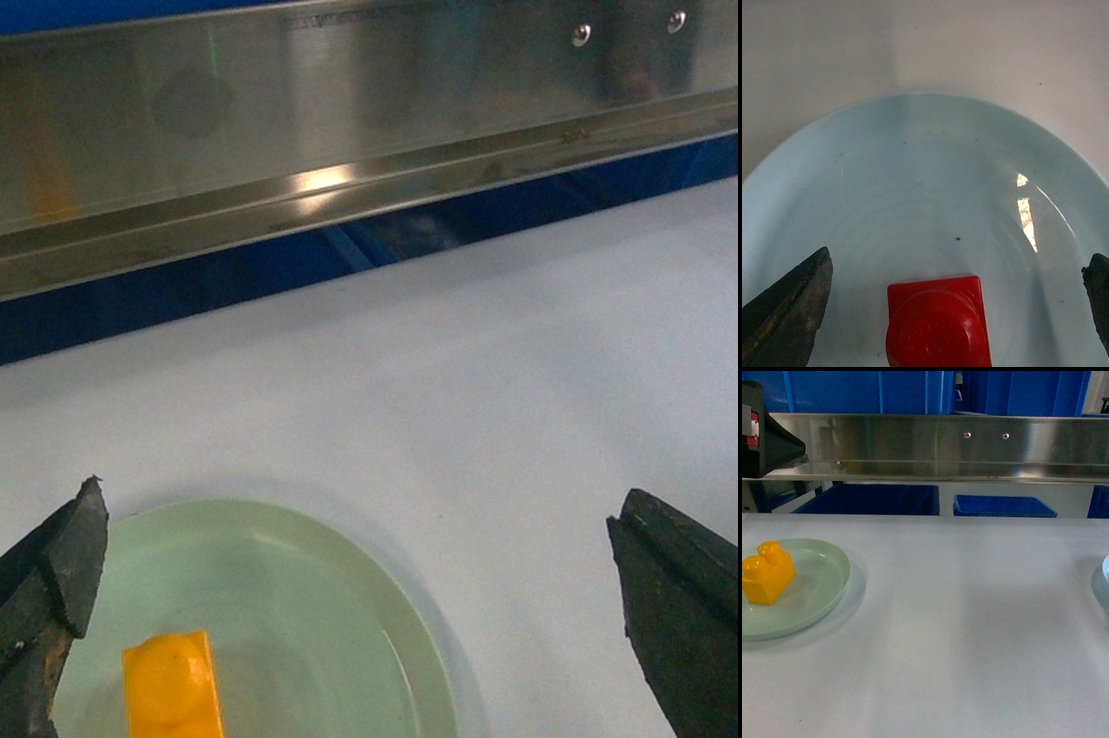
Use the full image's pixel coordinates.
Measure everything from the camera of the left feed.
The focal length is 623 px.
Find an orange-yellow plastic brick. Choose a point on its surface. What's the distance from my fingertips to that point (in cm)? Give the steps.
Where the fingertips would meet: pixel (356, 522), depth ≈ 10.0 cm
Orange-yellow plastic brick: pixel (172, 683), depth ≈ 19.1 cm
Ahead = object depth - fingertip depth = 19.1 - 10.0 = 9.1 cm
Right of the fingertips ≈ -4.9 cm
Down from the fingertips ≈ 7.1 cm
Distance = sqrt(ahead^2 + right^2 + down^2) = sqrt(9.1^2 + (-4.9)^2 + 7.1^2) = 12.5 cm
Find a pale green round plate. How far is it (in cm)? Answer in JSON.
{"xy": [334, 601], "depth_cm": 26.5}
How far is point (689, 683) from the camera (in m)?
0.086
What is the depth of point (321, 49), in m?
0.241
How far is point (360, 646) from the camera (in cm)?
25.5
